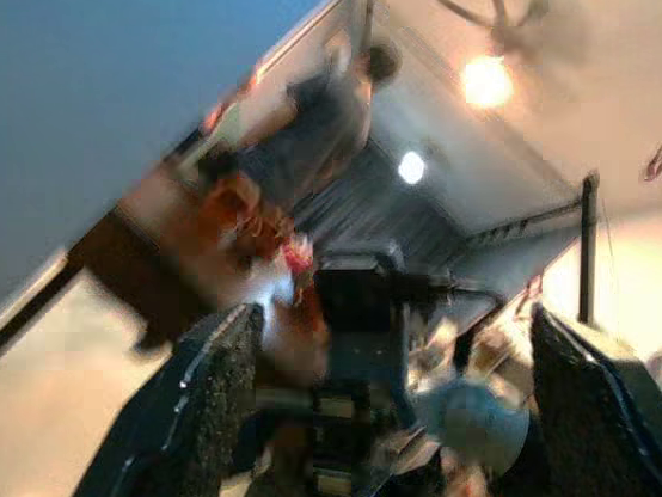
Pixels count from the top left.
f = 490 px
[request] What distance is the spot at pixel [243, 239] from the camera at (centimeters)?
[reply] That's 91.7 cm.
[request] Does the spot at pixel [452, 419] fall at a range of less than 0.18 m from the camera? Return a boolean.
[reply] False
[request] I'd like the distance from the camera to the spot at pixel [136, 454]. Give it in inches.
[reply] I'd estimate 2.6 in.
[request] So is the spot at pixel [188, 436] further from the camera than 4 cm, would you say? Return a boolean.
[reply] True
